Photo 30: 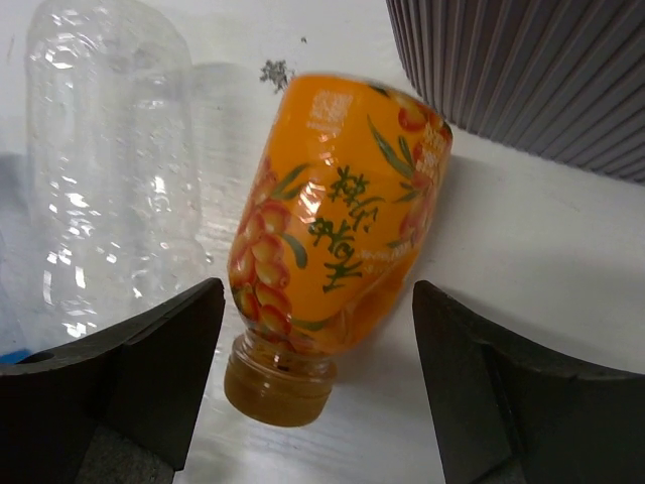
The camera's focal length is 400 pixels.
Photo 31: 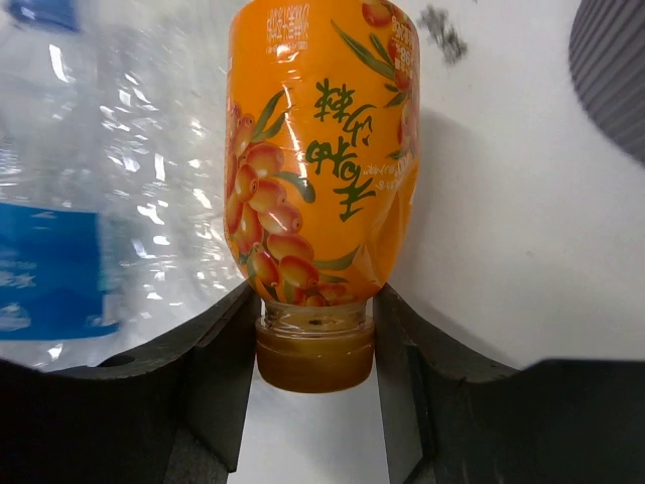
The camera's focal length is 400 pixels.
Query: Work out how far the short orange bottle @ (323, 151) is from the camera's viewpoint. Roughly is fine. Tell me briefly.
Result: Close to 0.10 m.
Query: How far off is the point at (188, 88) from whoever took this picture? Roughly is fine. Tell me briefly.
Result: That's 0.21 m.
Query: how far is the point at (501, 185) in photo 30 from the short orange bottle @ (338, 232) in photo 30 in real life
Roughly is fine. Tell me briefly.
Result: The distance is about 0.09 m.
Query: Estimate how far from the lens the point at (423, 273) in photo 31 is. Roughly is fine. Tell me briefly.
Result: Somewhere near 0.18 m.
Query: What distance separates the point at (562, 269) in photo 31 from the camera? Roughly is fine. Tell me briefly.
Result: The point at (562, 269) in photo 31 sits about 0.16 m away.
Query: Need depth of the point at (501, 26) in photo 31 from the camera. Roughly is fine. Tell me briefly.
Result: About 0.17 m.
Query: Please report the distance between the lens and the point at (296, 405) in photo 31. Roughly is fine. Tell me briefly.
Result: The camera is 0.19 m from the point at (296, 405) in photo 31.
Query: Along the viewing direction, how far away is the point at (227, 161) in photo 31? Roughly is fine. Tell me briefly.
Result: That's 0.12 m.
